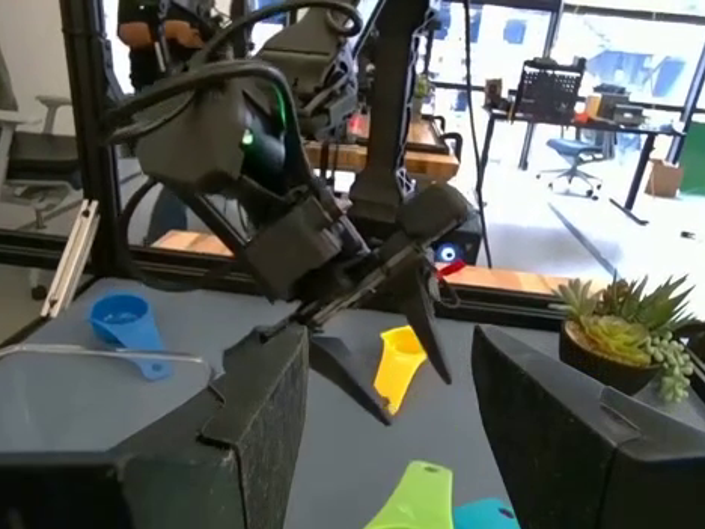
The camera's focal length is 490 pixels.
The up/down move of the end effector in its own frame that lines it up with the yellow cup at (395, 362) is 8.3 in down.
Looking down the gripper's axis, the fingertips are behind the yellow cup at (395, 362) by 13.4 in.
